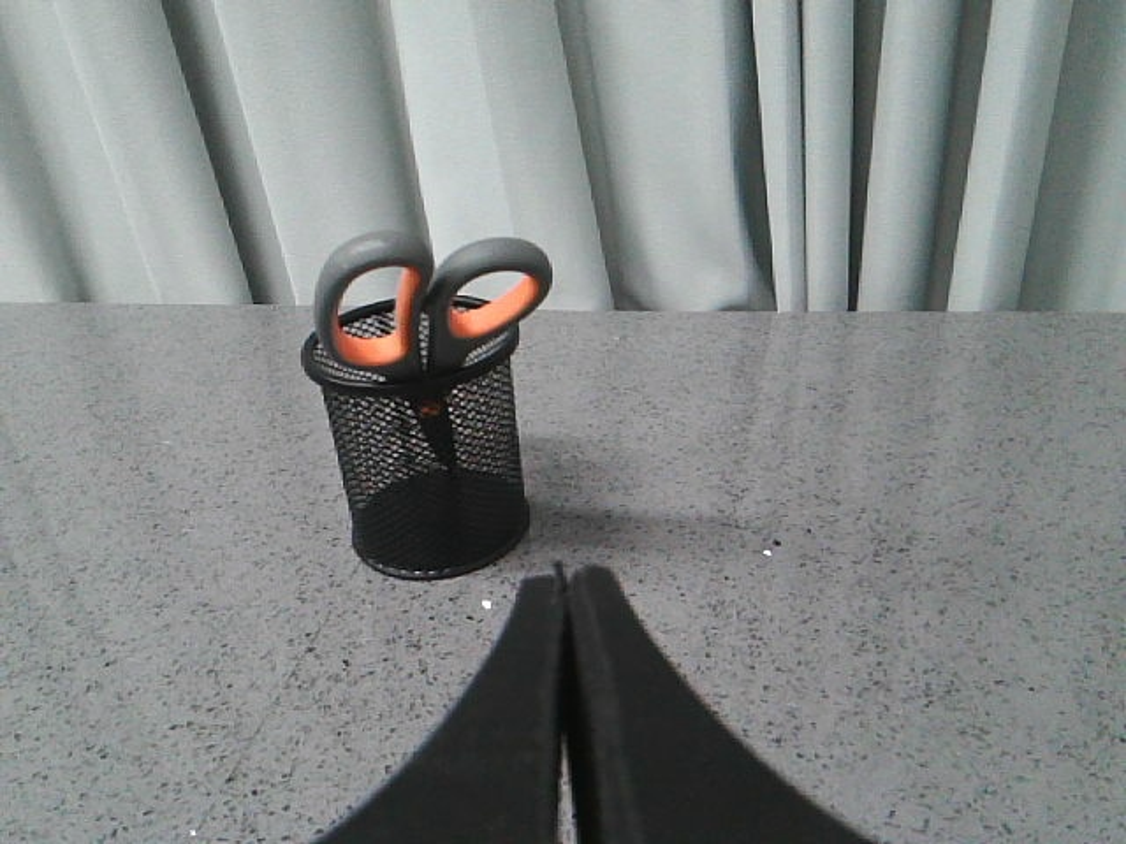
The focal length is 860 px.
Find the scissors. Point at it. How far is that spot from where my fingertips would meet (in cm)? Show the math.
Where the fingertips would meet: pixel (574, 637), depth ≈ 11.7 cm
Scissors: pixel (460, 326), depth ≈ 30.9 cm
Ahead = object depth - fingertip depth = 30.9 - 11.7 = 19.2 cm
Right of the fingertips ≈ -4.0 cm
Down from the fingertips ≈ -6.0 cm
Straight-line distance = √(ahead² + right² + down²) = √(19.2² + (-4.0)² + (-6.0)²) = 20.5 cm
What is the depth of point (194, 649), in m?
0.334
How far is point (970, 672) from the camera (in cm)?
31.0
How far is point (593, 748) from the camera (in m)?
0.074
